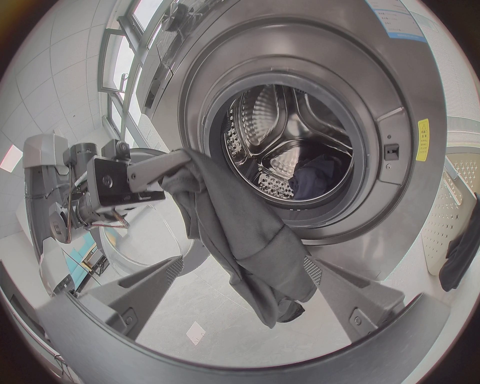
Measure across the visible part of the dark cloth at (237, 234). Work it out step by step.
Real size ≈ 8.2 cm
Edge pixels: (213, 256), (269, 207)
Apparent size = √((269 − 213)² + (256 − 207)²) = 74 px
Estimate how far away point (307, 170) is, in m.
0.34
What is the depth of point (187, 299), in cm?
55.0
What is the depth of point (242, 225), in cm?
12.4
